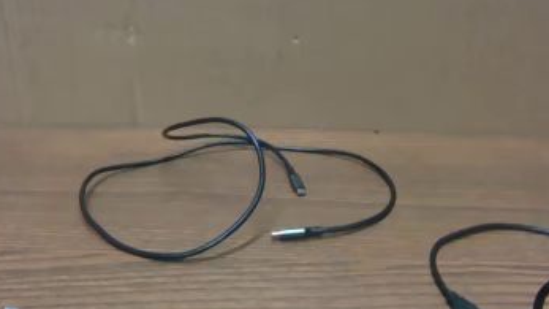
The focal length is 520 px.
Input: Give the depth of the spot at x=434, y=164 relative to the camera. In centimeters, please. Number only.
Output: 56.0
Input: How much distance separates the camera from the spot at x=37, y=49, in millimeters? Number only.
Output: 601
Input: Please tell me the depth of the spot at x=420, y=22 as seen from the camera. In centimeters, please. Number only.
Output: 58.6
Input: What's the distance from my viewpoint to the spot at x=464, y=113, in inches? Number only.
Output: 24.8
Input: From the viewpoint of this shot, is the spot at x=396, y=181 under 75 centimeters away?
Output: yes
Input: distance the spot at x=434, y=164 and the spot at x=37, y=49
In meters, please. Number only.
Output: 0.477
